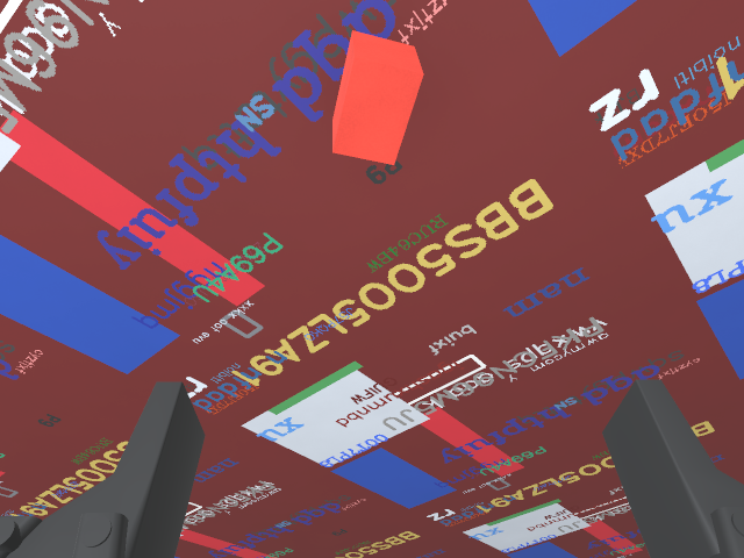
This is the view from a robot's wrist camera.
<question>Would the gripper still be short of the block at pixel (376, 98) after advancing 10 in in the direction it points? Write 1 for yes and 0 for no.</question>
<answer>0</answer>
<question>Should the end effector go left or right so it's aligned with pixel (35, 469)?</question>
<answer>left</answer>
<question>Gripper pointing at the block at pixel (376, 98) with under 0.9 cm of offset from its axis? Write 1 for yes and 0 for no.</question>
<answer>0</answer>
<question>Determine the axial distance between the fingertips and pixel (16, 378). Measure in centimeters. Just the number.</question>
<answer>12.9</answer>
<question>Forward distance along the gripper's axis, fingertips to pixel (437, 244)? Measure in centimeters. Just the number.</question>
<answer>14.0</answer>
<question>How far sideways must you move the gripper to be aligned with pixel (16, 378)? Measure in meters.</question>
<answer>left 0.229</answer>
